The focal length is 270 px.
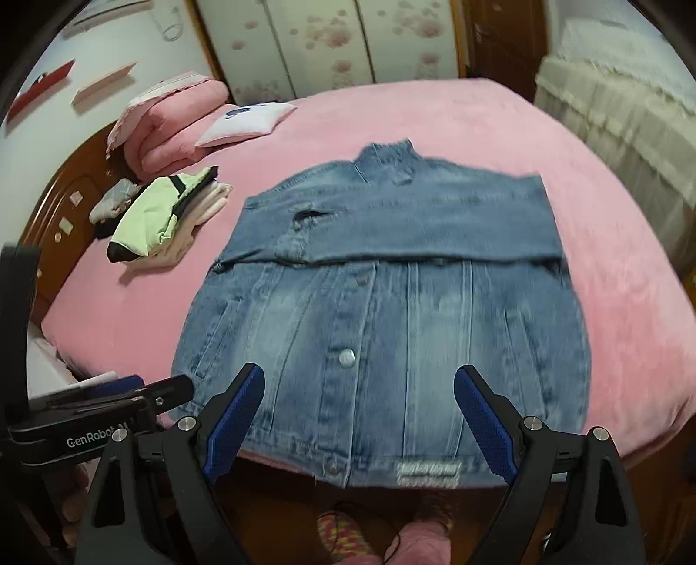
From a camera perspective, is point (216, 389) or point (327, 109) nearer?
point (216, 389)

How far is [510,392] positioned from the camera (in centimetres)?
26.9

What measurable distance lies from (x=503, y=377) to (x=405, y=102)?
1.058 metres

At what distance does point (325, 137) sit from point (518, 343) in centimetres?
74.5

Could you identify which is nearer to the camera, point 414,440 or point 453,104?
point 414,440

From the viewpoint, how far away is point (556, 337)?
0.953 feet

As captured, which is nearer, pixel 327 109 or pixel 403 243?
pixel 403 243

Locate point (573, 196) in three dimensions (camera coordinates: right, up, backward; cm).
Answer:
(53.4, 23.7, -46.4)

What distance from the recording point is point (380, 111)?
823 millimetres

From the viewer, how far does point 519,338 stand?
0.302 metres

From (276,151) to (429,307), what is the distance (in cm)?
67.9

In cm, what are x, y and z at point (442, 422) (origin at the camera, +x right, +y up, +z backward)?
(9.8, -14.6, -26.7)

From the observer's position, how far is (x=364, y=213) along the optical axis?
467mm

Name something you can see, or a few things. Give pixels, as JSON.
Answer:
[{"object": "blue denim jacket", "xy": [392, 313]}, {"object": "pink bed", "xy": [631, 304]}, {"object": "folded pink blanket", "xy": [174, 126]}, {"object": "wooden headboard", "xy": [61, 217]}, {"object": "light green garment", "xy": [161, 217]}]

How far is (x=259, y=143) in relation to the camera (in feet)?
2.587

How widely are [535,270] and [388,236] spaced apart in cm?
25.0

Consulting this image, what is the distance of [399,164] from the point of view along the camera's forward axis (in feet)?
1.832

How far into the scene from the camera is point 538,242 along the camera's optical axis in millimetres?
374
